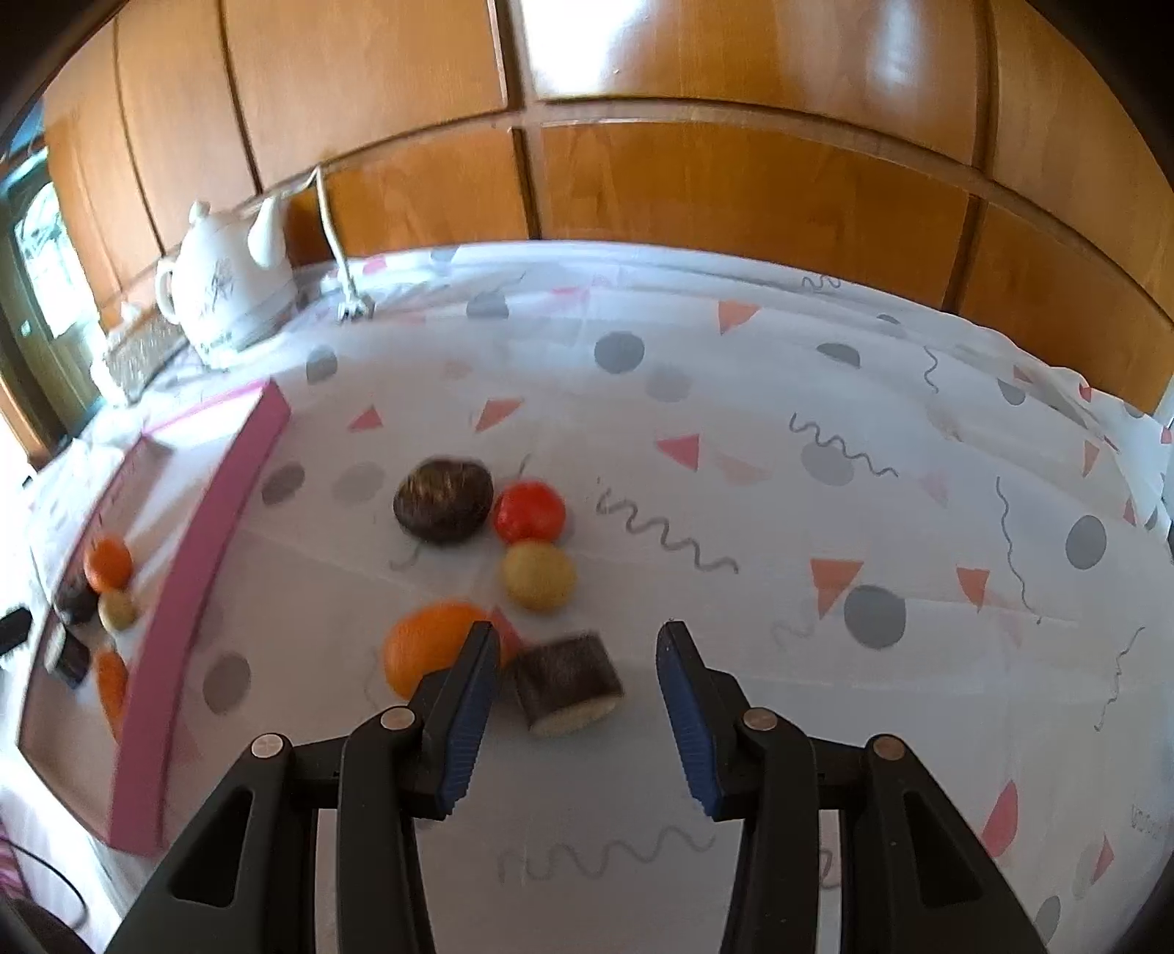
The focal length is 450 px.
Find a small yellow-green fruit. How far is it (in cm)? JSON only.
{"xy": [540, 574], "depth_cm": 15.7}
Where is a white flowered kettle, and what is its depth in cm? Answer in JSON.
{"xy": [230, 289], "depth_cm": 32.1}
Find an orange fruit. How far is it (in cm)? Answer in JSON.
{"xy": [425, 641], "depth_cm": 12.9}
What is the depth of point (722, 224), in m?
0.303
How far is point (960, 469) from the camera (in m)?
0.184
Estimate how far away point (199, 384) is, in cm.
33.6
